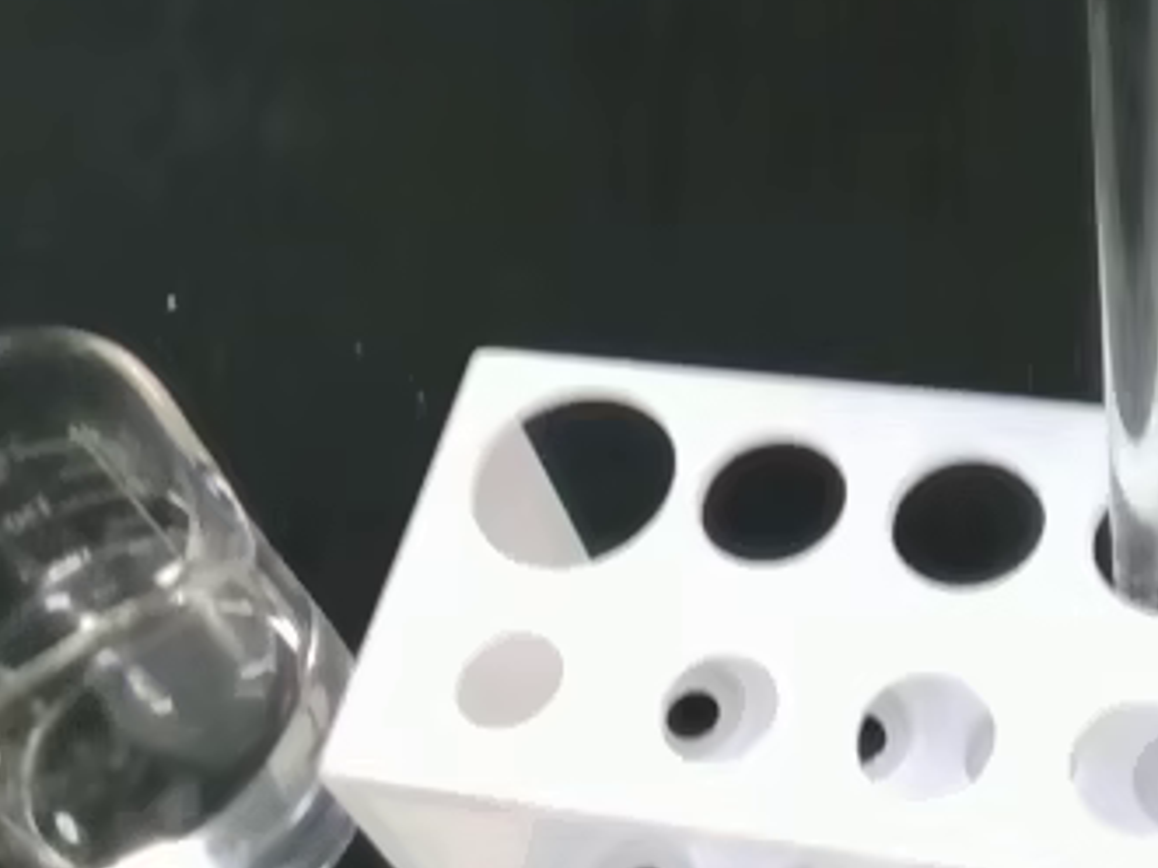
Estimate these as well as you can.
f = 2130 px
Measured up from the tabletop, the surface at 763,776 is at 8.8cm.
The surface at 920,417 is 8.8cm above the tabletop.
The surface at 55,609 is 3.4cm above the tabletop.
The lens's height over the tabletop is 35.4cm.
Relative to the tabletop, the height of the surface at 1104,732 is 8.1cm.
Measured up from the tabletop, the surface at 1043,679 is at 8.8cm.
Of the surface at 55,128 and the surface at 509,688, the surface at 509,688 is higher.
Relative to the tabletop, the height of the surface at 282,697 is 4.3cm.
